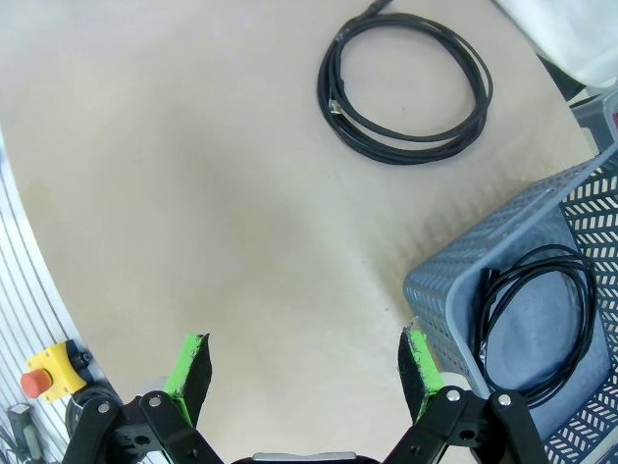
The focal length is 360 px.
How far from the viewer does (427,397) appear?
9.5cm

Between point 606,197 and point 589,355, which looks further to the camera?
point 589,355

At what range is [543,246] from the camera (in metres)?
0.292

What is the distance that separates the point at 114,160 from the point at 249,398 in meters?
0.265

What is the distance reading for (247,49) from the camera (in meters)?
0.315

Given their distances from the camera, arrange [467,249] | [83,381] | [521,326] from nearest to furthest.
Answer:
[467,249]
[521,326]
[83,381]

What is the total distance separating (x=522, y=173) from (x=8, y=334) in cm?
78.5

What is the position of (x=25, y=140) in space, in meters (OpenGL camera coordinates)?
(-0.326, 0.108, -0.306)

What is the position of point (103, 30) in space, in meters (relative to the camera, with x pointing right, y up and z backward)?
(-0.236, 0.234, -0.312)

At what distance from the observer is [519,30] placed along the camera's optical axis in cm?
31.8

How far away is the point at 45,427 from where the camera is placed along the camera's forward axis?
0.426 m

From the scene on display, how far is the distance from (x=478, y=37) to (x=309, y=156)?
0.241 meters

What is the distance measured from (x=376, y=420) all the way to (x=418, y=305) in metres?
0.130

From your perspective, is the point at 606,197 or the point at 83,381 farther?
the point at 83,381

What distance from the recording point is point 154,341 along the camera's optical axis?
303mm

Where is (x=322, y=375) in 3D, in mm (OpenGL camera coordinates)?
(12, -131, -306)

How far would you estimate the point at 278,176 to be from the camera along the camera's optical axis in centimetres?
31.1

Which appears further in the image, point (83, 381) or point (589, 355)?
point (83, 381)

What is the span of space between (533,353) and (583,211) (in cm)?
15.7

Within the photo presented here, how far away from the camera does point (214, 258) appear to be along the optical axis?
0.307 meters

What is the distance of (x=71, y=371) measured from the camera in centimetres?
40.0

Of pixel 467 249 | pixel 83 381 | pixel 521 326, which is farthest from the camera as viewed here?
pixel 83 381

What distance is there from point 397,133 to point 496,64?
16.4 cm
